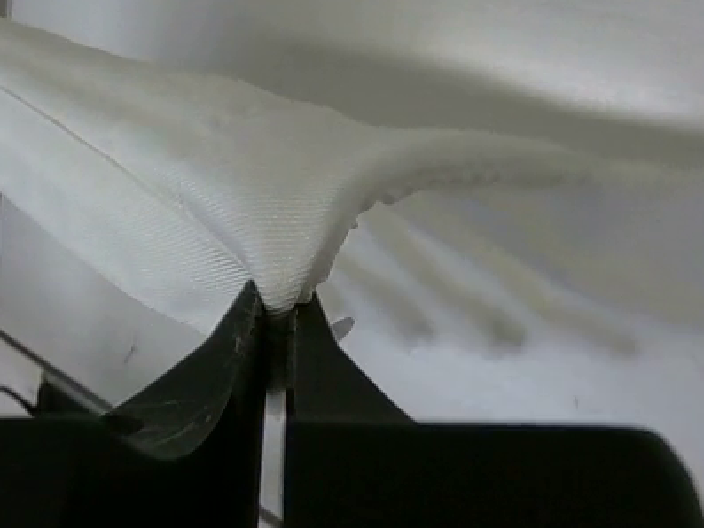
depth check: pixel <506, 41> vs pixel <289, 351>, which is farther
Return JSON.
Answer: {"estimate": "pixel <506, 41>"}
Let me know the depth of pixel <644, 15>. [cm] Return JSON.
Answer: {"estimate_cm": 37.8}
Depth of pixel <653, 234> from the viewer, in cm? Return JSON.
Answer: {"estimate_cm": 38.7}
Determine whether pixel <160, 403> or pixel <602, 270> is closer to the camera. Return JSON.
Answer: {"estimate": "pixel <160, 403>"}
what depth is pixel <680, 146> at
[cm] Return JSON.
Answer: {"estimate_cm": 37.8}
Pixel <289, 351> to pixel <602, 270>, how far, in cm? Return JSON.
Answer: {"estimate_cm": 33.4}
